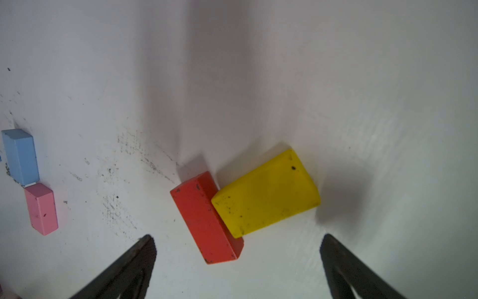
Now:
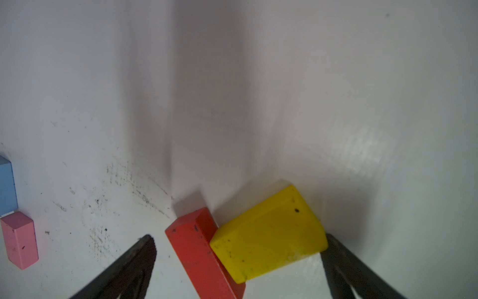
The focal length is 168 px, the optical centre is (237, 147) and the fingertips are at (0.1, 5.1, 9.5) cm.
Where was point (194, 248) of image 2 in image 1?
[196, 206]
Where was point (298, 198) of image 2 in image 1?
[295, 158]
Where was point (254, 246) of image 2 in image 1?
[251, 201]
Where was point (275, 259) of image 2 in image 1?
[271, 215]
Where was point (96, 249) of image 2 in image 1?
[109, 216]
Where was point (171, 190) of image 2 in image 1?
[176, 156]
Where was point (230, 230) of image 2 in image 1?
[230, 187]
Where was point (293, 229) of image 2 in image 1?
[288, 186]
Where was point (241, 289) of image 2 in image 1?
[239, 245]
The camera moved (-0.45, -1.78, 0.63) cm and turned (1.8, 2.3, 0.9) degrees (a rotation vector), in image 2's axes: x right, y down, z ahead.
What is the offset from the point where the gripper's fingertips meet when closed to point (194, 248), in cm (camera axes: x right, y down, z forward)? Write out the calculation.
Match in image 1: (196, 206)
Lens distortion: small, but non-square pixels can throw off triangulation
Depth by eye ≈ 10.9 cm
Right of the camera ≈ -2.8 cm
Down from the camera ≈ 6.1 cm
From the fingertips = (right, down, depth) - fingertips = (-2.8, 6.1, 10.9) - (0.1, 5.1, 9.5) = (-2.9, 1.0, 1.4) cm
Between the fingers? maybe
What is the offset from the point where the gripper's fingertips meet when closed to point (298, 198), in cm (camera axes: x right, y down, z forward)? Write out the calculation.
Match in image 1: (295, 158)
Lens distortion: small
Corrected for the turn = (295, 158) rotated by (-1.8, -2.3, -0.9) degrees = (288, 162)
Shift in y = 162 - 198 = -36 px
Pixels from centre = 162 - 147 = 15 px
Depth = (focal length × move down - pixels from centre × move ahead) / shift = (168 × (-1.78) - 15 × 0.63) / (-36) = (-299.04 - 9.45) / (-36) = -308.49 / (-36) = 8.6 cm
Right of the camera ≈ 3.1 cm
Down from the camera ≈ 2.4 cm
From the fingertips = (right, down, depth) - fingertips = (3.1, 2.4, 8.6) - (0.1, 5.1, 9.5) = (3.0, -2.7, -0.9) cm
Between the fingers? no
